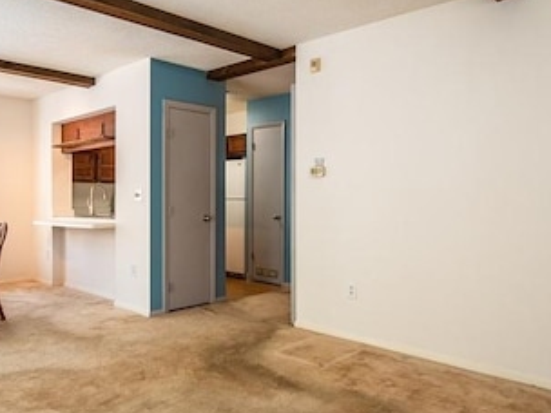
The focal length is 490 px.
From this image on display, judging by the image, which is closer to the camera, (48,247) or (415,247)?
(415,247)

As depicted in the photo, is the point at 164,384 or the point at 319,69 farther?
the point at 319,69

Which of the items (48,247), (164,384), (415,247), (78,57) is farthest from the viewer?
(48,247)

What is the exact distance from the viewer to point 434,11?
3571 mm

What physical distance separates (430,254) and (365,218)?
0.61 metres

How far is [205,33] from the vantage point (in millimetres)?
3992

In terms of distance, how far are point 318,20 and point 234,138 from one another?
3.45m

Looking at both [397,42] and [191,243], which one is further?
[191,243]

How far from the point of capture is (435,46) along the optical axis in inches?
141

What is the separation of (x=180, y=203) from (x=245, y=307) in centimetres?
132

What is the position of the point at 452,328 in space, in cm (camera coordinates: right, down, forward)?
(126, 87, 351)

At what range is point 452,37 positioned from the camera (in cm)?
349

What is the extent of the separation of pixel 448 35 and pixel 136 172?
10.6ft

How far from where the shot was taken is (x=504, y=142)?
3277 millimetres

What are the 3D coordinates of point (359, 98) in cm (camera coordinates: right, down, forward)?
(69, -89, 403)

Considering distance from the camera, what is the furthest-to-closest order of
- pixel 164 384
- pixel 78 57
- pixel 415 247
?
1. pixel 78 57
2. pixel 415 247
3. pixel 164 384

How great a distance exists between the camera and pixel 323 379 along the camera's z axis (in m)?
3.22

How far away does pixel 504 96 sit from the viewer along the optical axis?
326 cm

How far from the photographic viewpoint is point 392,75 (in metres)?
3.82

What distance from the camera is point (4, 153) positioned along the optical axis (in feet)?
21.8

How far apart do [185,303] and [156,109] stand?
6.75ft

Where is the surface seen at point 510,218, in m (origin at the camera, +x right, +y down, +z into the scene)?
(1.55, 0.08, 3.26)

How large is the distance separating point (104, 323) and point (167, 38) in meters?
2.68
